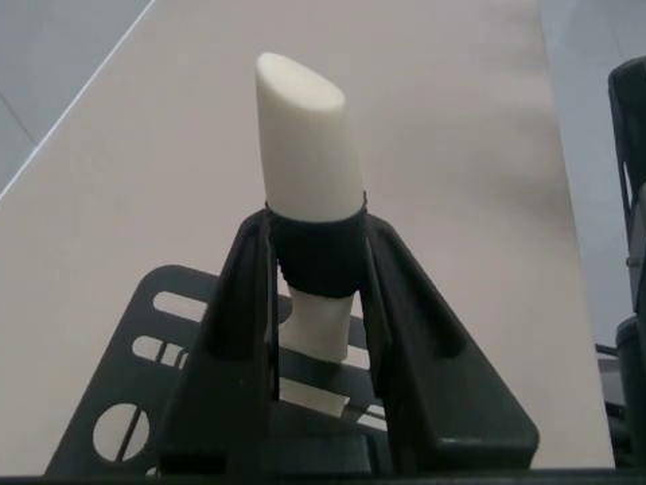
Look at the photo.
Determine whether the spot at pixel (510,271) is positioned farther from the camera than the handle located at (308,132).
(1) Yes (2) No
1
